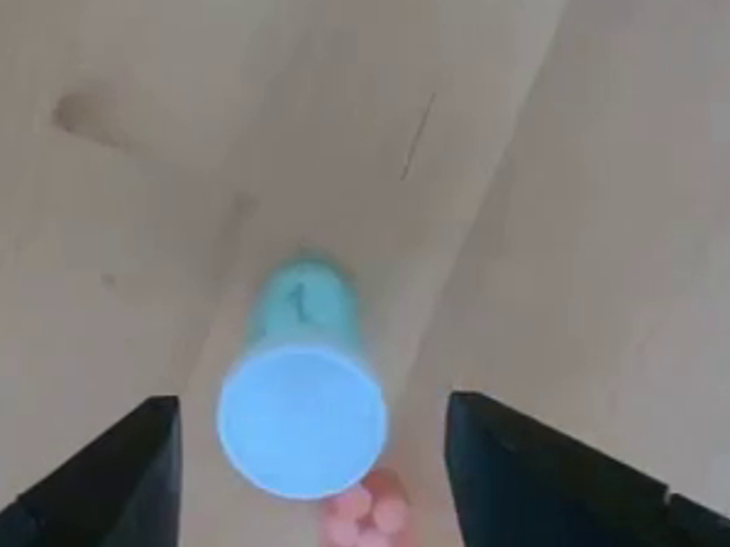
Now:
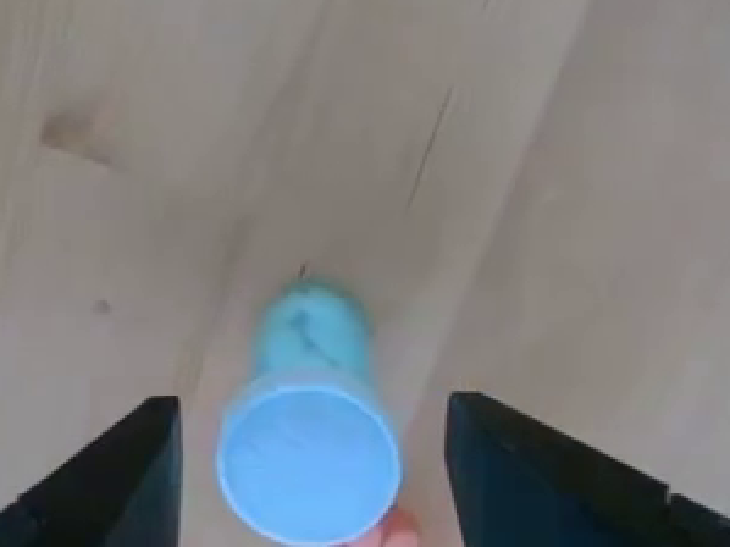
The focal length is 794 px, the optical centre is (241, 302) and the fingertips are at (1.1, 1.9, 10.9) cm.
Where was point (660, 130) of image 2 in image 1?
[636, 119]
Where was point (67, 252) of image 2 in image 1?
[76, 230]
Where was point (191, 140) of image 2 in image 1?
[194, 124]
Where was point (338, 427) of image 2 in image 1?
[330, 388]
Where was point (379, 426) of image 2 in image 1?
[369, 386]
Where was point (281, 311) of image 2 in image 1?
[280, 283]
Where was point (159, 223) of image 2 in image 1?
[163, 202]
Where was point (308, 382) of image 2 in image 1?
[304, 345]
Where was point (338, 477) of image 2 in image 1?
[329, 435]
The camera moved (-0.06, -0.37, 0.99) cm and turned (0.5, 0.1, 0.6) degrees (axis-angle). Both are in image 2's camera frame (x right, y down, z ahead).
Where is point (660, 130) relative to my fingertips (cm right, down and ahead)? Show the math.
In image 1: (636, 119)
Lens distortion: small
Without the rotation = (636, 119) rotated by (-0.5, -0.1, -0.6) degrees = (632, 122)
Disparity in x = 632 − 660 = -28 px
Pixels from centre = 632 − 241 = 391 px
Depth = (focal length × move right − pixels from centre × move ahead) / disparity = (794 × (-0.06) − 391 × 0.99) / (-28) = (-47.64 − 387.09) / (-28) = -434.73 / (-28) = 15.5 cm
Right of the camera = (x − centre x) × depth / focal length = (660 − 241) × 15.5 / 794 = 8.2 cm
Down from the camera = (y − centre y) × depth / focal length = (130 − 302) × 15.5 / 794 = -3.4 cm
From the fingertips = (right, down, depth) − fingertips = (8.2, -3.4, 15.5) − (1.1, 1.9, 10.9) = (7.1, -5.3, 4.6) cm
Would closing now pinch that exact spot? no
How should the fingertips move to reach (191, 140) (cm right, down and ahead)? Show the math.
In image 1: (194, 124)
Lens distortion: small
Without the rotation = (194, 124) rotated by (-0.5, -0.1, -0.6) degrees = (191, 132)
Disparity in y = 132 − 140 = -8 px, too small to triangulate
Depth by eye ≈ 16.0 cm
Right of the camera = (x − centre x) × depth / focal length = (191 − 241) × 16.0 / 794 = -1.0 cm
Down from the camera = (y − centre y) × depth / focal length = (140 − 302) × 16.0 / 794 = -3.3 cm
From the fingertips = (right, down, depth) − fingertips = (-1.0, -3.3, 16.0) − (1.1, 1.9, 10.9) = (-2.1, -5.2, 5.1) cm
Would closing now pinch that exact spot? no
